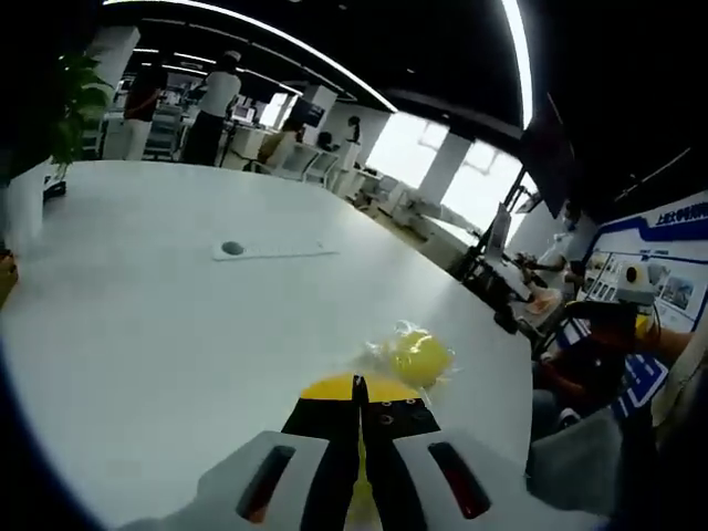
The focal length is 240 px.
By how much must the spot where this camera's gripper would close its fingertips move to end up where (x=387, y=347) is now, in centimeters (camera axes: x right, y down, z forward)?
(4.6, 7.1, 20.7)

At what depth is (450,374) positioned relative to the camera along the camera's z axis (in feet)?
1.098

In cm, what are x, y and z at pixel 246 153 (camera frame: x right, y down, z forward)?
(-265.0, -265.3, 461.5)

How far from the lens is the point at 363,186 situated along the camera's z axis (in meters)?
4.766

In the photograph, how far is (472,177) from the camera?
4.239 meters

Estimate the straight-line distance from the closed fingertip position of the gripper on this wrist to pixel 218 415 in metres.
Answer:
0.144

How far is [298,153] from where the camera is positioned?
210.0cm

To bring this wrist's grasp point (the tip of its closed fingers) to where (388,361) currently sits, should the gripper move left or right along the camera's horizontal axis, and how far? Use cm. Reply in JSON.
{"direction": "right", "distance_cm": 4.5}

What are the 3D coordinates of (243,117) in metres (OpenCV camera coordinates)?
(-1.597, -2.062, 2.502)

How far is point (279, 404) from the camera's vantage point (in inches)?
7.36

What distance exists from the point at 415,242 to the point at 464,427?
165.68 inches

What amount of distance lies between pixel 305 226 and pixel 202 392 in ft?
1.638

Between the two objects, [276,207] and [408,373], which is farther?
[276,207]

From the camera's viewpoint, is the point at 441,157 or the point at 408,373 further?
the point at 441,157

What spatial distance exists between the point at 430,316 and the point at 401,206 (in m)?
4.618

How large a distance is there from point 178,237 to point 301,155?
84.37 inches

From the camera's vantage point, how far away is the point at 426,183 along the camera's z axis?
476.9 cm

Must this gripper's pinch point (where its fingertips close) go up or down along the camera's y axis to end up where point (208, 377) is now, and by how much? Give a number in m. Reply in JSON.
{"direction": "down", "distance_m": 0.056}

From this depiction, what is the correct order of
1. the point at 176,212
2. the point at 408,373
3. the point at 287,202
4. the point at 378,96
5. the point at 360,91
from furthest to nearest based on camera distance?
the point at 360,91 > the point at 378,96 > the point at 287,202 > the point at 176,212 > the point at 408,373

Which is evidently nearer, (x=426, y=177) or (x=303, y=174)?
(x=303, y=174)

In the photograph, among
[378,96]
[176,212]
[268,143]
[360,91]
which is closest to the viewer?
[176,212]

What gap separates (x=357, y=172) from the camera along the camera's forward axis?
4.420 meters

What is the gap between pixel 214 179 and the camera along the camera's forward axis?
2.002 feet

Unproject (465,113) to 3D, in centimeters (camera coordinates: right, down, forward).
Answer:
(199.3, -284.2, 336.0)

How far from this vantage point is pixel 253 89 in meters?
2.237

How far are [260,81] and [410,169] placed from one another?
12.196ft

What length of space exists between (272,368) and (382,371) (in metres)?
0.142
